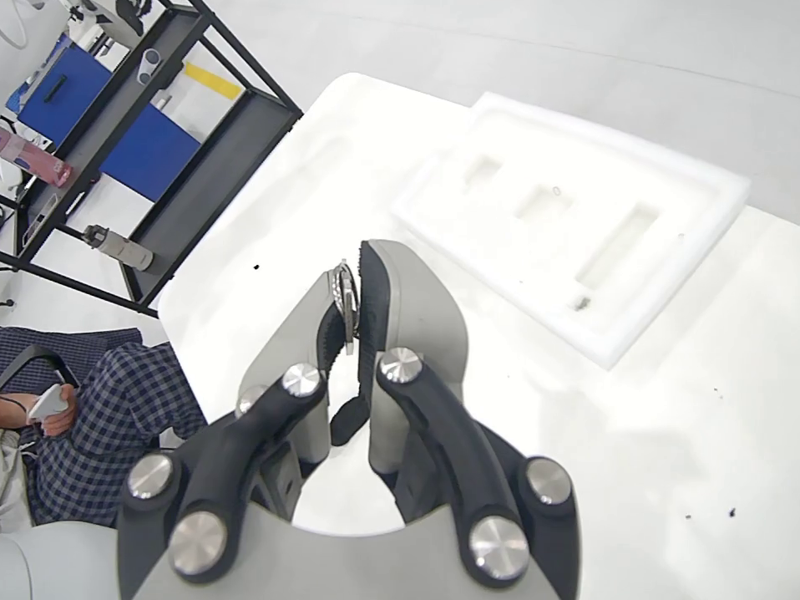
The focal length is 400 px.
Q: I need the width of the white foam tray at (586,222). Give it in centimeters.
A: 21.0 centimeters
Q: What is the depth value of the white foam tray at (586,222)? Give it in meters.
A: 0.395 meters
